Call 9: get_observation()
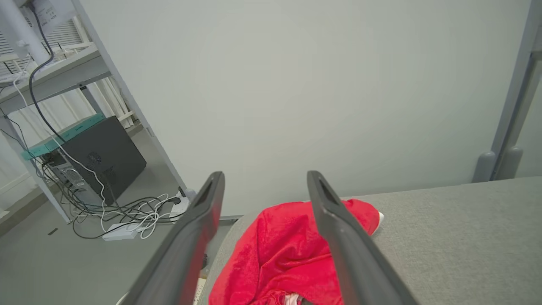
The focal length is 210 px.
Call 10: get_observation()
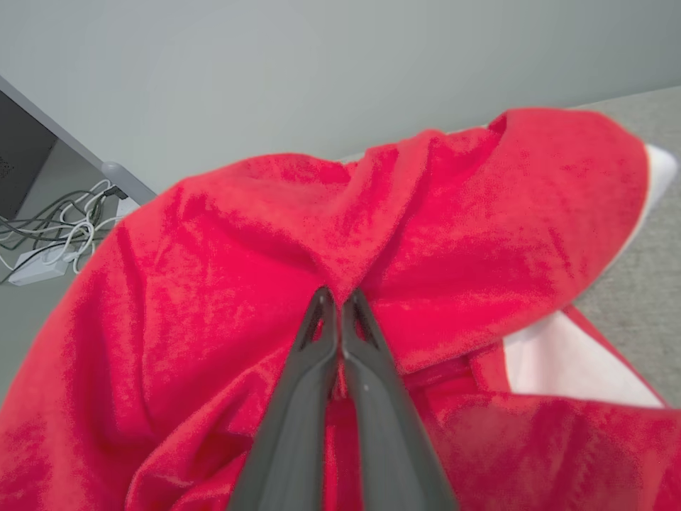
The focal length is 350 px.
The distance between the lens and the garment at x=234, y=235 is 11.7 centimeters.
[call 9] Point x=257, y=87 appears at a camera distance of 55.7 centimeters.
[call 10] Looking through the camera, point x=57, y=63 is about 42.6 centimeters away.
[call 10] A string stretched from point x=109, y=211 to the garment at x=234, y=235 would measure 110.5 centimeters.
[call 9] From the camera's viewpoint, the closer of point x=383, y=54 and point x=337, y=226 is point x=337, y=226.
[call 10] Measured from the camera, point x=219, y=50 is 40.1 centimeters away.
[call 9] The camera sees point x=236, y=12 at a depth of 46.9 centimeters.
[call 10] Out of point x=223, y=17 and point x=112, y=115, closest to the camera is point x=223, y=17.
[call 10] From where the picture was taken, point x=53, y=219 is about 104.9 centimeters away.
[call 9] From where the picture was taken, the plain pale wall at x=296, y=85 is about 53.8 centimeters away.
